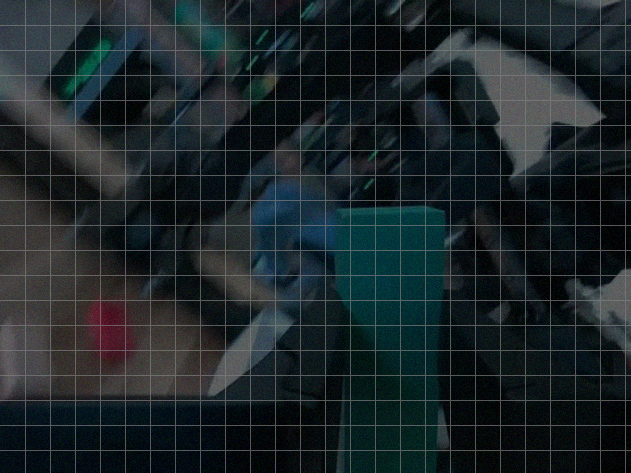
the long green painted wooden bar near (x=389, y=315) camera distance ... 4 inches
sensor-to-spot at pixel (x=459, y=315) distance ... 3 inches
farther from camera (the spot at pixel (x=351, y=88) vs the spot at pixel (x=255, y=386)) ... the spot at pixel (x=351, y=88)
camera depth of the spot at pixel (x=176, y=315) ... 22 inches
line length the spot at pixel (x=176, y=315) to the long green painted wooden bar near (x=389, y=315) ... 19 inches
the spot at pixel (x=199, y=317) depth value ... 23 inches
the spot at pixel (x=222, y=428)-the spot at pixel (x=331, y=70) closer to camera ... the spot at pixel (x=222, y=428)
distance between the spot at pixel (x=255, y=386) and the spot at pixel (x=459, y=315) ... 2 inches
